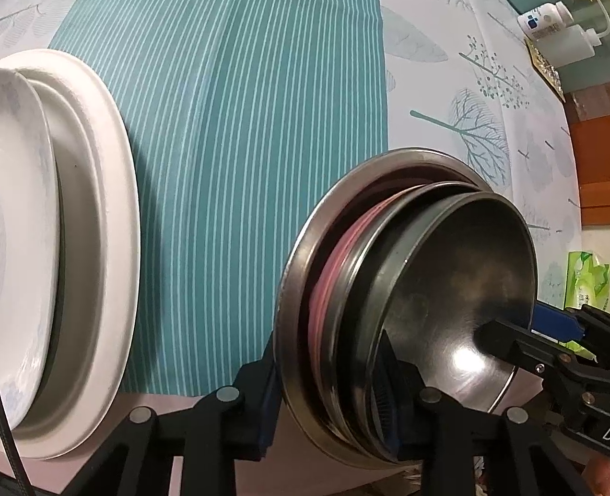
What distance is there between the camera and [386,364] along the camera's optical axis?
0.088 m

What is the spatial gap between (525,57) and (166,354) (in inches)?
20.19

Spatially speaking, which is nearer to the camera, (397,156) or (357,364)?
(357,364)

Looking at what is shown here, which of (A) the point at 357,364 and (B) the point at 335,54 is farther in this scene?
(B) the point at 335,54

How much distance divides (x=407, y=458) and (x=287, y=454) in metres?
0.106

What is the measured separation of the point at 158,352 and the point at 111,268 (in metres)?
0.045

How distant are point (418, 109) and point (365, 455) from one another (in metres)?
0.205

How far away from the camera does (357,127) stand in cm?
15.8

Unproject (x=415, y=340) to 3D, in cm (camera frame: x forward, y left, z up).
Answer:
(12.9, -5.3, -4.4)

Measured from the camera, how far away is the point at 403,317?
0.128 m

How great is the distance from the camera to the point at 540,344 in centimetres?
10.0

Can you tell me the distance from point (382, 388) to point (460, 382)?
8.0 centimetres

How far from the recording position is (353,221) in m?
0.102

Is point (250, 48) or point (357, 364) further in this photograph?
point (250, 48)

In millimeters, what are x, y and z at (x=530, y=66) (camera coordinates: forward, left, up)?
(263, -309, 264)

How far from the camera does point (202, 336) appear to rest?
126mm

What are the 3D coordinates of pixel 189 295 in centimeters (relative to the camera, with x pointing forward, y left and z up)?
(12.5, 5.2, -2.1)

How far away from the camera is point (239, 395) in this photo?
0.074m

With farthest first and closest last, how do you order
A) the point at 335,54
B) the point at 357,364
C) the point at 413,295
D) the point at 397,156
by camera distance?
the point at 335,54, the point at 413,295, the point at 397,156, the point at 357,364

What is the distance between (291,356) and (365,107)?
144mm

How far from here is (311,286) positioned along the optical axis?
9.5 centimetres

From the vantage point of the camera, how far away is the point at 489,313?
0.129 meters

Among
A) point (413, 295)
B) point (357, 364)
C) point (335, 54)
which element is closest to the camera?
point (357, 364)
